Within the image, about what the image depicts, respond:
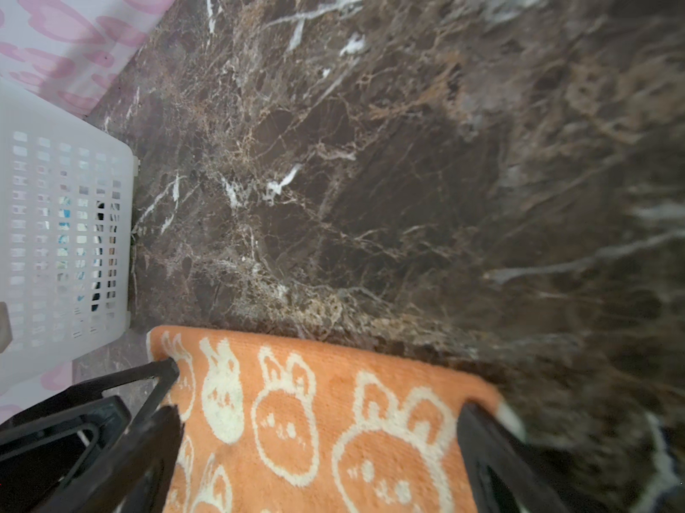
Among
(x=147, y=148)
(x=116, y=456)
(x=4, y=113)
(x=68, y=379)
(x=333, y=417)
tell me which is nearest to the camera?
(x=116, y=456)

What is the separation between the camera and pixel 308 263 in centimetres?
14.6

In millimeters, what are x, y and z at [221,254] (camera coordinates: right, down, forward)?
(-85, -1, 194)

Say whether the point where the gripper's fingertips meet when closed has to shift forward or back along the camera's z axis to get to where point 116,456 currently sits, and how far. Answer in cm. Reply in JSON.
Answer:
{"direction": "back", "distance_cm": 2.6}

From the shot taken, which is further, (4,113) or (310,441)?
(4,113)

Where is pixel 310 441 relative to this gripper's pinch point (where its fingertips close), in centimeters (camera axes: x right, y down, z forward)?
(-0.7, 3.4, 4.5)

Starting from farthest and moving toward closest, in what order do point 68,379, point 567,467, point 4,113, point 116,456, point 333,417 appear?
1. point 68,379
2. point 4,113
3. point 333,417
4. point 567,467
5. point 116,456

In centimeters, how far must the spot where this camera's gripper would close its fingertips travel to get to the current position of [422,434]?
4.2

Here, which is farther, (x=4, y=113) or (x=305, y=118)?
(x=4, y=113)

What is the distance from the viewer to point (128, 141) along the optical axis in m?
0.31

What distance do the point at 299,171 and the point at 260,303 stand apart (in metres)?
0.07

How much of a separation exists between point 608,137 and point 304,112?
0.12 m

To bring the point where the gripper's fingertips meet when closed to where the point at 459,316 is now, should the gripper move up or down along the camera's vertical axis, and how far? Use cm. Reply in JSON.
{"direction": "up", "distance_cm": 3.1}

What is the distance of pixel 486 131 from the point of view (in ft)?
0.33

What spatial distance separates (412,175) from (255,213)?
99 millimetres

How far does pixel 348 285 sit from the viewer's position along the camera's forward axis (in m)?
0.13

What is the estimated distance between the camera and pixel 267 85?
0.17 m

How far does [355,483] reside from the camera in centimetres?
12.3

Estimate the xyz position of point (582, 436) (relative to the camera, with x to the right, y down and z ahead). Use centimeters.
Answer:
(6.6, 4.7, 8.6)

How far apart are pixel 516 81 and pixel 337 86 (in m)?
0.07

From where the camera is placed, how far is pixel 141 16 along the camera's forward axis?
11.62 inches

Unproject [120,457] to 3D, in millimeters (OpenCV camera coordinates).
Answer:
(-56, 47, 67)

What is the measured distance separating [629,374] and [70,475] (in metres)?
0.21

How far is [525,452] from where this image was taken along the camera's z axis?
7.2 centimetres

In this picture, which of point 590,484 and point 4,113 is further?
point 4,113

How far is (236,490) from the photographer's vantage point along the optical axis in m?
0.17

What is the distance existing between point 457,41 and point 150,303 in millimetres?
302
